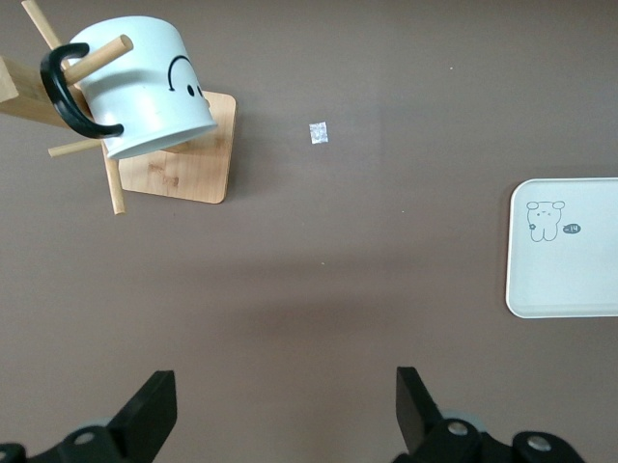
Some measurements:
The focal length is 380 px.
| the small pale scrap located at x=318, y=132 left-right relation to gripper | Right |
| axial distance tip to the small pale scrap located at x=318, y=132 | 411mm |
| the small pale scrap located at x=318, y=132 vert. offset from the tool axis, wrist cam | Up by 181mm |
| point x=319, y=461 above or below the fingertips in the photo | Below |
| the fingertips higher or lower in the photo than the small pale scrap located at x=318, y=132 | Lower |
